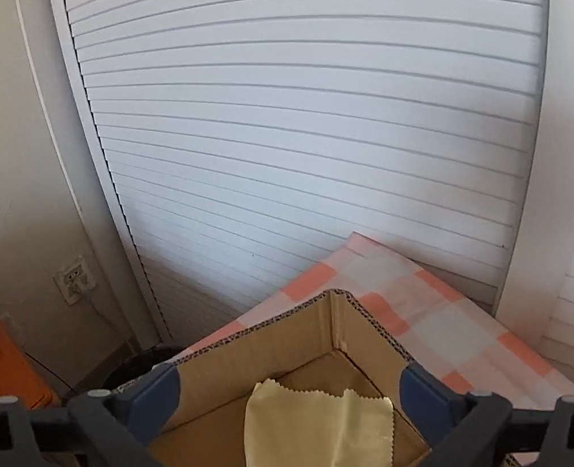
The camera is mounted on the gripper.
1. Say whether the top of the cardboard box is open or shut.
The top of the box is open.
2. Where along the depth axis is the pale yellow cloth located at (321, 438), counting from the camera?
261 mm
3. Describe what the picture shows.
Two dark gripper fingers reach toward a cardboard box with a pale yellow piece of material in it, on a checked surface in front of white slatted blinds or shutters.
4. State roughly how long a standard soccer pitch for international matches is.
It is about 100 to 110 metres long.
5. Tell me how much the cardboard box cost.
I can't tell what the box cost from a photo.
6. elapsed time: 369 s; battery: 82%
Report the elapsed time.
369 s
